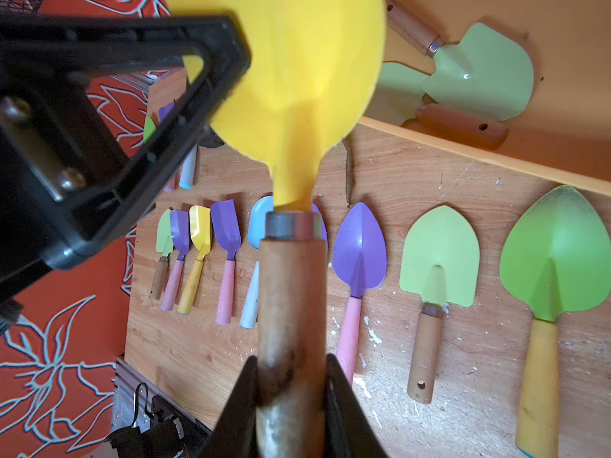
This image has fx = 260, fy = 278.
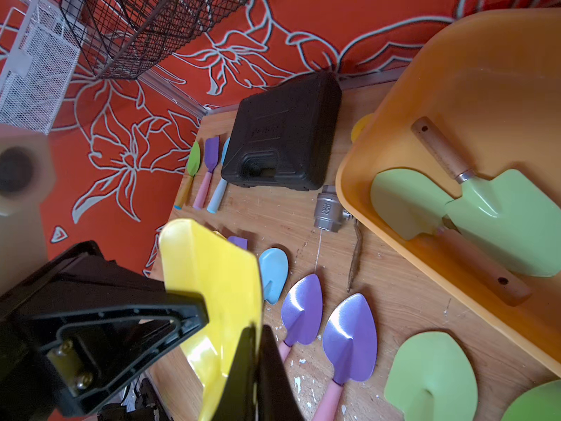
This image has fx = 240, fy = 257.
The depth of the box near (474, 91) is thirteen inches.
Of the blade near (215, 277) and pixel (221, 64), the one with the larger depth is pixel (221, 64).
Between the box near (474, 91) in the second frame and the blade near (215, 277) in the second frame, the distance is fifteen inches.
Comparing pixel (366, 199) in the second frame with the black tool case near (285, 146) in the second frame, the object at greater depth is the black tool case near (285, 146) in the second frame.
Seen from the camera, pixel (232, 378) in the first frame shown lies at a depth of eighteen inches.
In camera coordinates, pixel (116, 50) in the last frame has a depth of twenty-three inches.
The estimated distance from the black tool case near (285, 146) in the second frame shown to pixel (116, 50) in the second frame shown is twenty-two inches.
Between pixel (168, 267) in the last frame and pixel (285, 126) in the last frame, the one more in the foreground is pixel (168, 267) in the last frame.
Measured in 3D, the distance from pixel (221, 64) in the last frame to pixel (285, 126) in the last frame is ten inches.
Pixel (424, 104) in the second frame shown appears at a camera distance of fourteen inches.
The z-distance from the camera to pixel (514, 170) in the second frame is eleven inches.
